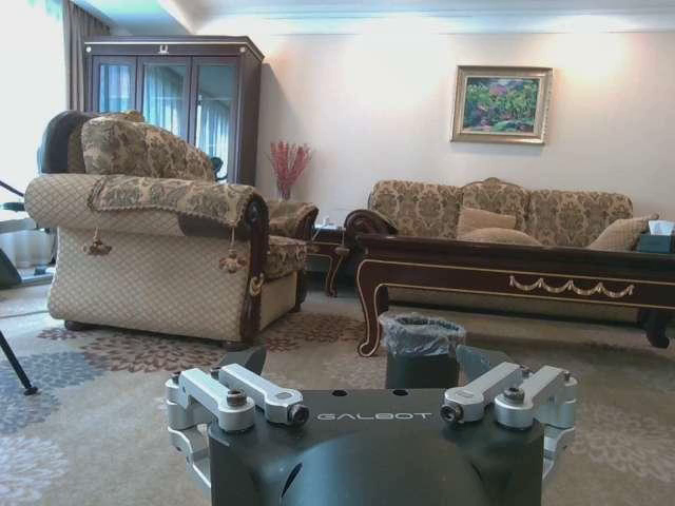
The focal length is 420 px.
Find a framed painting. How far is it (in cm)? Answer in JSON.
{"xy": [500, 100], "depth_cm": 360.6}
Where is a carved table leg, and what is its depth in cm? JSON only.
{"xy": [657, 318], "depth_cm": 220.7}
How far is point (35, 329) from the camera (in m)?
1.781
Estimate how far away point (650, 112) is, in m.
3.425
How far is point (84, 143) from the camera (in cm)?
170.7
